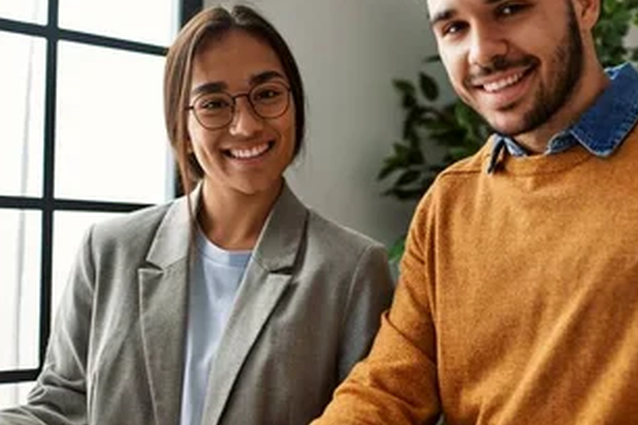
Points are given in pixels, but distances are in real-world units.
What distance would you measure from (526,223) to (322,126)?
1203 mm

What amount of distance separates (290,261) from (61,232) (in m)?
0.72

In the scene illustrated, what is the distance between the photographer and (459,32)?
3.87 feet

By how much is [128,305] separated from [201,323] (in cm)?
10

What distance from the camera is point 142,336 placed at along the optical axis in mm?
1430

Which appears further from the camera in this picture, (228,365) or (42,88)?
(42,88)

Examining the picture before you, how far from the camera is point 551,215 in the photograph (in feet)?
3.70

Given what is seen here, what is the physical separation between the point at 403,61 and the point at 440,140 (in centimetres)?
23

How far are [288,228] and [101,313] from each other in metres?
0.29

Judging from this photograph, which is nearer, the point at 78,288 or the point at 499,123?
the point at 499,123

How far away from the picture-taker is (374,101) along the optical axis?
2.43 metres

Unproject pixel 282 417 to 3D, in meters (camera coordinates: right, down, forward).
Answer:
(-0.05, 0.26, 1.37)

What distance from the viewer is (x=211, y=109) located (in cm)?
143

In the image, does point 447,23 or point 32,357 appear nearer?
point 447,23

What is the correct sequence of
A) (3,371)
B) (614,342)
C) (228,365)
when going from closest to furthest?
1. (614,342)
2. (228,365)
3. (3,371)

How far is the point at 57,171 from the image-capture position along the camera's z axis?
2.00 meters

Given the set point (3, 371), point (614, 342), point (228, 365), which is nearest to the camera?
point (614, 342)

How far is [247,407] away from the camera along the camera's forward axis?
1.35m

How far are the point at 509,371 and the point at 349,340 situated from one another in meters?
0.31

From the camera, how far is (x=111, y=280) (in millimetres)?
1504

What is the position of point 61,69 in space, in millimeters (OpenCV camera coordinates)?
(-456, -253, 1998)

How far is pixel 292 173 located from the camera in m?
2.24

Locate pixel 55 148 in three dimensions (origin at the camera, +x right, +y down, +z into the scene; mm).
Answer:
(-466, -111, 1984)
